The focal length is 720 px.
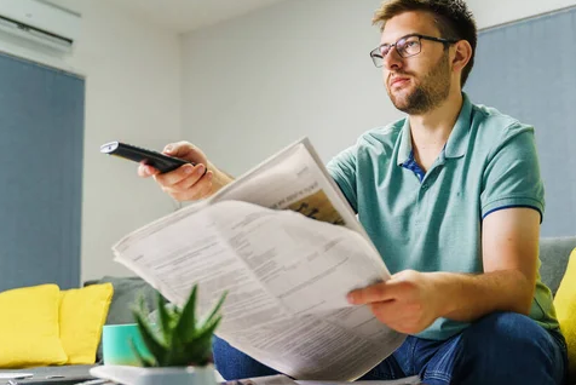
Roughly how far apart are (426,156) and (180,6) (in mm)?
3465

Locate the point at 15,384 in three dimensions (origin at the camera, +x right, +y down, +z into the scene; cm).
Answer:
(-44, 31, 118)

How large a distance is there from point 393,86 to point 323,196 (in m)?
0.83

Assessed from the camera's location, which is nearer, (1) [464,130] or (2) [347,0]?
(1) [464,130]

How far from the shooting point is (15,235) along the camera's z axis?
388cm

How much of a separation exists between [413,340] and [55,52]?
3.52 meters

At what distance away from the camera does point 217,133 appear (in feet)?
15.6

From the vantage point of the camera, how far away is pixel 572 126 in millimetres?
3256

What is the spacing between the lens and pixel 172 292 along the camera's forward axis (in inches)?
36.7

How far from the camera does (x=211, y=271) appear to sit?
2.87 feet

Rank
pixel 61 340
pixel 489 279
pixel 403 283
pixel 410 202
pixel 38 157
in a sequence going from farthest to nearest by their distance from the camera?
pixel 38 157 → pixel 61 340 → pixel 410 202 → pixel 489 279 → pixel 403 283

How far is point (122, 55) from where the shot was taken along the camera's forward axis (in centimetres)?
465

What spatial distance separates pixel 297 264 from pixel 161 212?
4082mm

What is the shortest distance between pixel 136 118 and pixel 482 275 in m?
3.86

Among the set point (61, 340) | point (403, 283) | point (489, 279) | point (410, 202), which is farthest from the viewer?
point (61, 340)

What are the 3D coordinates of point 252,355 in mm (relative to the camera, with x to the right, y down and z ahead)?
(-53, 241, 1069)

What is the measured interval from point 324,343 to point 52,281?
3.34m

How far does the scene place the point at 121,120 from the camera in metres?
4.57

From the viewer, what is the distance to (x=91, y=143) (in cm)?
435

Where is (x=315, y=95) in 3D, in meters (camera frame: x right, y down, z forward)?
(0.16, -0.58, 4.26)

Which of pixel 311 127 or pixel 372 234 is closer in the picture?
pixel 372 234

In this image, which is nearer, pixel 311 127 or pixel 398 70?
pixel 398 70

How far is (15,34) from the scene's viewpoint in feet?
13.0
